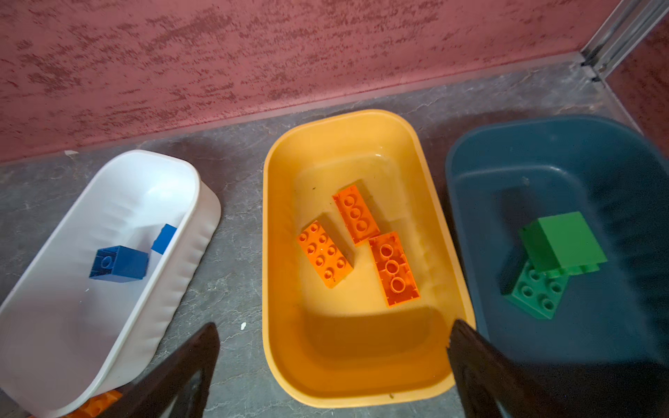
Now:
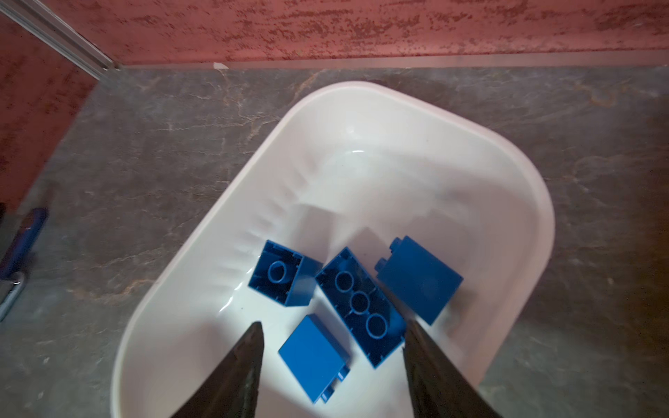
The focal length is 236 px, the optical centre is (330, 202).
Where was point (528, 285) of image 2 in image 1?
[187, 215]
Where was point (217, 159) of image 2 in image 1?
hidden
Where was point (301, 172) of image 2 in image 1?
[124, 206]
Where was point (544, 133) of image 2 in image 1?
[251, 153]
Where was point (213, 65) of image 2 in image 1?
[64, 152]
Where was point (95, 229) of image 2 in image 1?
out of view
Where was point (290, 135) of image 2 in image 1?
[102, 185]
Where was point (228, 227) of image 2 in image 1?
[66, 248]
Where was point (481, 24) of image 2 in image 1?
[223, 104]
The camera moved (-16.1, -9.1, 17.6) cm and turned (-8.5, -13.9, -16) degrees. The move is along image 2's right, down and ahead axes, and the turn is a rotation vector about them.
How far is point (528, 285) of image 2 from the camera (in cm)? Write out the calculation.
In image 1: (187, 215)
Lens distortion: small
Without the rotation = (187, 215) rotated by (8.5, 13.9, 16) degrees = (261, 152)
Shift in x = 261 - 528 = -267 px
Pixels from centre = 261 - 330 = -69 px
Depth = (focal length * move right - pixels from centre * move ahead) / shift = (236 * (-16.1) - (-69) * 17.6) / (-267) = (-3799.6 - (-1214.4)) / (-267) = -2585.2 / (-267) = 9.7 cm
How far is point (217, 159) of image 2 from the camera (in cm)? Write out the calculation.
In image 1: hidden, so can't triangulate
Estimated depth ~ 26.9 cm
